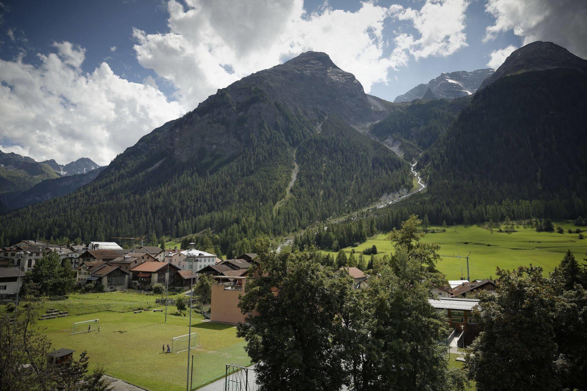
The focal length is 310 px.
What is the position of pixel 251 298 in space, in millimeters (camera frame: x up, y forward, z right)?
(-6868, 20469, -2786)

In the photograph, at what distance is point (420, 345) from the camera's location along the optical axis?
68.6 feet

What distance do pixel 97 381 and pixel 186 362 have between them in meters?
19.8

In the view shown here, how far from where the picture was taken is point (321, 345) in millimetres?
19203

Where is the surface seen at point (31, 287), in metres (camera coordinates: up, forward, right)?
(-5.33, 17.91, -15.19)

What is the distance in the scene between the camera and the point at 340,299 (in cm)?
2036

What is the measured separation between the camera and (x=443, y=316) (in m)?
23.7

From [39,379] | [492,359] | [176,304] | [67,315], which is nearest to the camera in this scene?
[39,379]

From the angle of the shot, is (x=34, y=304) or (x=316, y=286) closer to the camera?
(x=34, y=304)

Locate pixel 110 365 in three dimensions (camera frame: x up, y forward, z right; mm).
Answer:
(-16426, 29828, -17661)

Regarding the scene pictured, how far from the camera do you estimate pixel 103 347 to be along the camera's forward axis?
35.2m

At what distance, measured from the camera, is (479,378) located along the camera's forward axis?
18672 millimetres

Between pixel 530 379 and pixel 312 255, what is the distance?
14.3 m

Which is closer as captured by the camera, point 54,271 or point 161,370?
point 161,370

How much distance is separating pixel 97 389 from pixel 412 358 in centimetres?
1778

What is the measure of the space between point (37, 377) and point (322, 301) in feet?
46.6

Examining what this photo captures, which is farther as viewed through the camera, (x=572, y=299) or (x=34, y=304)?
(x=572, y=299)

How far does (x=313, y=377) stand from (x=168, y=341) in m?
26.7

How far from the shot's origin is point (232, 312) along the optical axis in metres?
51.5

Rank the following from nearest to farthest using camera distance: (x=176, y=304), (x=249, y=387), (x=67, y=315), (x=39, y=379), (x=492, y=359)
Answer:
1. (x=39, y=379)
2. (x=492, y=359)
3. (x=249, y=387)
4. (x=67, y=315)
5. (x=176, y=304)

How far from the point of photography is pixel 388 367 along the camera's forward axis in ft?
60.9

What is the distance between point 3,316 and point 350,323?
18162mm

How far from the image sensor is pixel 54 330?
4203 centimetres
